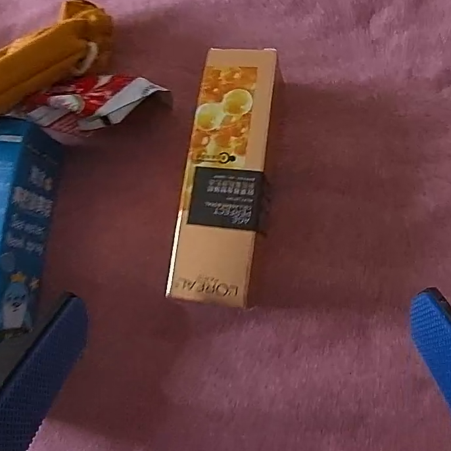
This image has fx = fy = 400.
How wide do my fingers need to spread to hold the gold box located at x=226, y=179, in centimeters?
3.6
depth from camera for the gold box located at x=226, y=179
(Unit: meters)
0.177
